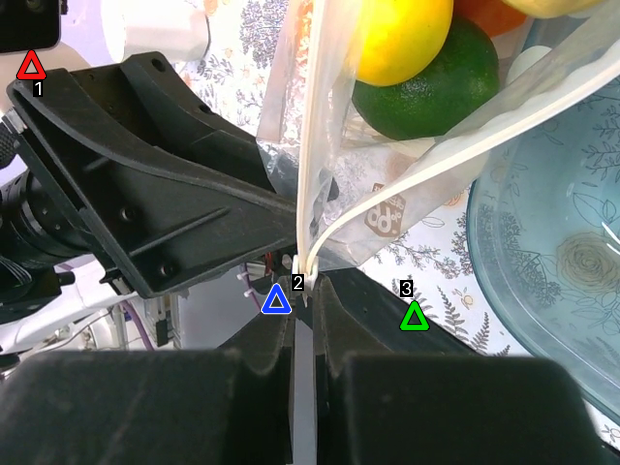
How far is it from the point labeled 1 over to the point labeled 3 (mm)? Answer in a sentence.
I get 321 millimeters.
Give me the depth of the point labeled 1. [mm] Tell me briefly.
167 millimeters or so.
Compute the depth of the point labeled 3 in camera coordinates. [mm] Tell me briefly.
Looks like 349 millimeters.
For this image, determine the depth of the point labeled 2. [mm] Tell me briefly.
Roughly 116 millimeters.
